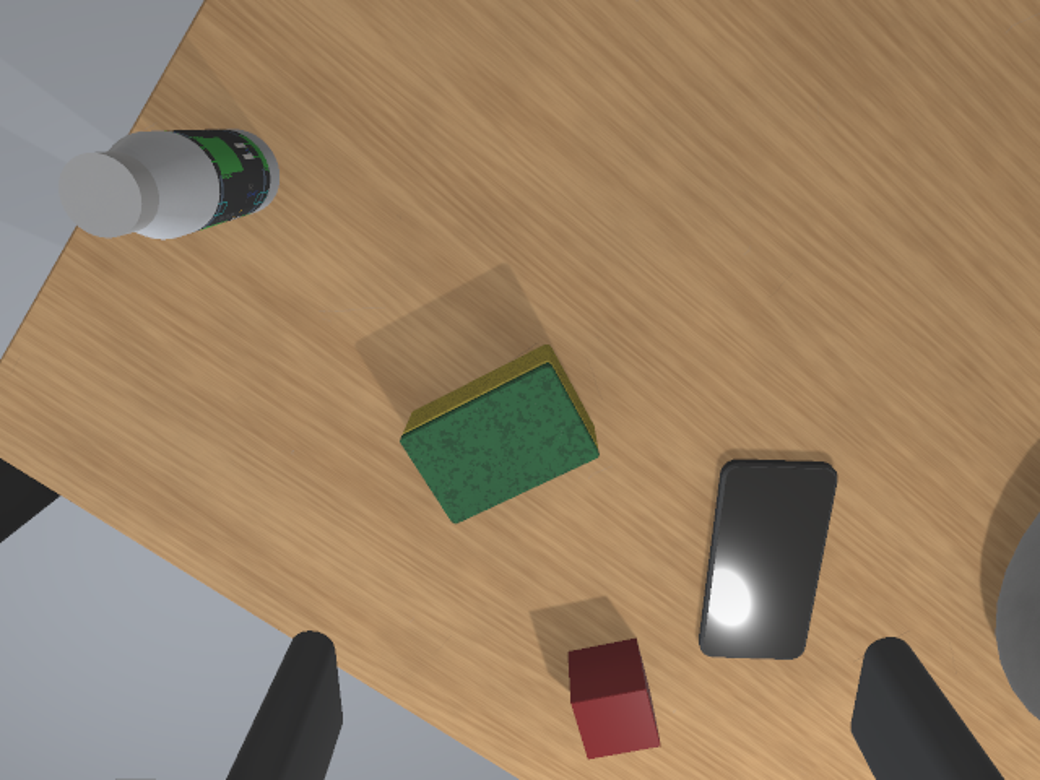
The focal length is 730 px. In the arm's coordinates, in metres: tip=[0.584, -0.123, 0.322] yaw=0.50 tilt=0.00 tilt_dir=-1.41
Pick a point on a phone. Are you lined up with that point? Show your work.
Phone: pixel (766, 558)
Going straight down, the gripper lands at: (555, 289)
Offset right in the picture ≈ 0.132 m
Offset up in the picture ≈ -0.168 m
Picture right, in the arm's axes = (cos(yaw), sin(yaw)) = (cos(0.50), sin(0.50)) = (0.878, 0.479)
Picture up, in the arm's axes = (-sin(yaw), cos(yaw)) = (-0.479, 0.878)
Move = offset right · picture right + offset up · picture up = 0.132 · (0.878, 0.479) + (-0.168) · (-0.479, 0.878) = (0.196, -0.084) m
Target = tip + move = (0.584, -0.123) + (0.196, -0.084) = (0.780, -0.207) m
Distance to move = √(0.196² + (-0.084)²) = 0.213 m
Lined up (within 0.02 m)? 0.213 ≥ 0.02, so no
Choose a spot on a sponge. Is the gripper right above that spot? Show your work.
Sponge: pixel (501, 434)
Going straight down, the gripper lands at: (555, 289)
Offset right in the picture ≈ -0.029 m
Offset up in the picture ≈ -0.071 m
Picture right, in the arm's axes = (cos(yaw), sin(yaw)) = (cos(0.50), sin(0.50)) = (0.878, 0.479)
Picture up, in the arm's axes = (-sin(yaw), cos(yaw)) = (-0.479, 0.878)
Move = offset right · picture right + offset up · picture up = -0.029 · (0.878, 0.479) + (-0.071) · (-0.479, 0.878) = (0.009, -0.076) m
Target = tip + move = (0.584, -0.123) + (0.009, -0.076) = (0.593, -0.199) m
Distance to move = √(0.009² + (-0.076)²) = 0.077 m
Lined up (within 0.02 m)? 0.077 ≥ 0.02, so no
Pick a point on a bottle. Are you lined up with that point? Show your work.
Bottle: pixel (169, 182)
Going straight down, the gripper lands at: (555, 289)
Offset right in the picture ≈ -0.153 m
Offset up in the picture ≈ 0.066 m
Picture right, in the arm's axes = (cos(yaw), sin(yaw)) = (cos(0.50), sin(0.50)) = (0.878, 0.479)
Picture up, in the arm's axes = (-sin(yaw), cos(yaw)) = (-0.479, 0.878)
Move = offset right · picture right + offset up · picture up = -0.153 · (0.878, 0.479) + 0.066 · (-0.479, 0.878) = (-0.166, -0.015) m
Target = tip + move = (0.584, -0.123) + (-0.166, -0.015) = (0.418, -0.138) m
Distance to move = √((-0.166)² + (-0.015)²) = 0.167 m
Lined up (within 0.02 m)? 0.167 ≥ 0.02, so no
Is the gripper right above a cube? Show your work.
Cube: pixel (611, 699)
Going straight down, the gripper lands at: (555, 289)
Offset right in the picture ≈ 0.036 m
Offset up in the picture ≈ -0.243 m
Picture right, in the arm's axes = (cos(yaw), sin(yaw)) = (cos(0.50), sin(0.50)) = (0.878, 0.479)
Picture up, in the arm's axes = (-sin(yaw), cos(yaw)) = (-0.479, 0.878)
Move = offset right · picture right + offset up · picture up = 0.036 · (0.878, 0.479) + (-0.243) · (-0.479, 0.878) = (0.148, -0.196) m
Target = tip + move = (0.584, -0.123) + (0.148, -0.196) = (0.732, -0.319) m
Distance to move = √(0.148² + (-0.196)²) = 0.246 m
Lined up (within 0.02 m)? 0.246 ≥ 0.02, so no
